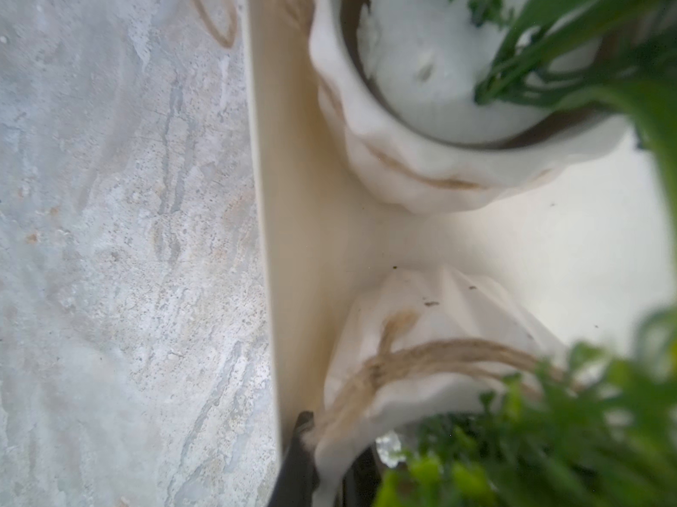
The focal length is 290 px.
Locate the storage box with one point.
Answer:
(301, 228)

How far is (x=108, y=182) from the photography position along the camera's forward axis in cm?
17.2

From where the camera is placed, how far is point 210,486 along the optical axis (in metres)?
0.181

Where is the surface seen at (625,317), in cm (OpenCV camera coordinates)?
(13.1, 2.7, 13.6)

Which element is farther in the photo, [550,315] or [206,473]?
[206,473]

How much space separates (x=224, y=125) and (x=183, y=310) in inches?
4.12

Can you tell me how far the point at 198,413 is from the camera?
6.96 inches

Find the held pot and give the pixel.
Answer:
[435, 337]

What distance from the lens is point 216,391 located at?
0.569 feet

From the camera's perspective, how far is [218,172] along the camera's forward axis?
0.162 meters

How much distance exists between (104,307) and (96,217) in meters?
0.053

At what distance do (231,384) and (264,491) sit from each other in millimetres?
66

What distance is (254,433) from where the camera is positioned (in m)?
0.172

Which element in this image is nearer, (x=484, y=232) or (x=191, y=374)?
(x=484, y=232)

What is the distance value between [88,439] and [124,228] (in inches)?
5.63

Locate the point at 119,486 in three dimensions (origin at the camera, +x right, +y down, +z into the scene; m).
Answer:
(-0.152, 0.152, 0.192)

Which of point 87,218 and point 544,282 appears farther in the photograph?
point 87,218

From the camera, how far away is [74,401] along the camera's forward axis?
0.191 metres

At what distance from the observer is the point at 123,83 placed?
0.165 metres
